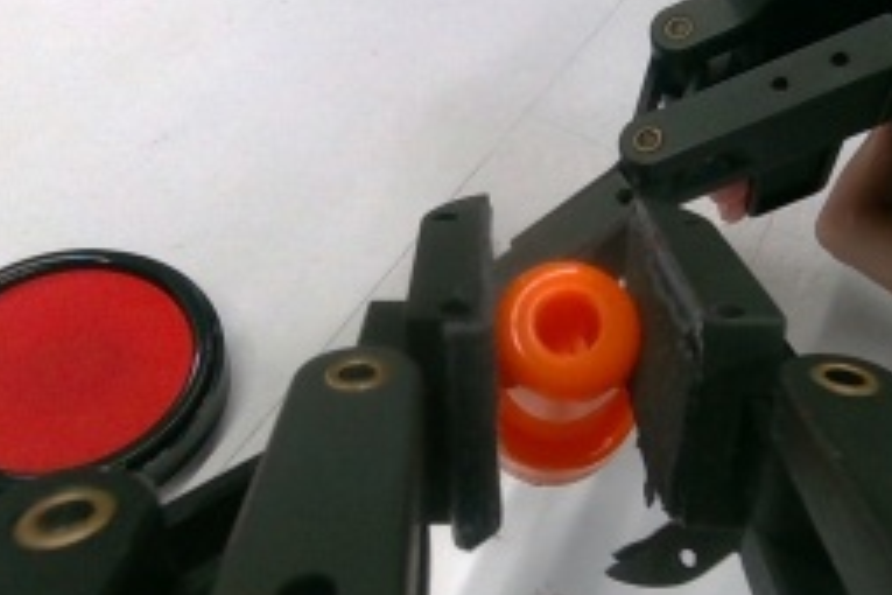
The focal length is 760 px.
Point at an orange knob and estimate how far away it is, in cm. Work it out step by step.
Location: (564, 309)
Edges: (568, 264), (568, 481)
Size in pixels = 481 - 264 = 217 px
True size ≈ 3.2 cm
Distance from the camera = focal length × true size / size in pixels = 760 × 3.2 / 217 = 11.2 cm
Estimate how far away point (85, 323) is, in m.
0.180
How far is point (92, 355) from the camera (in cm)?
17.6
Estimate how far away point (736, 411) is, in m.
0.086
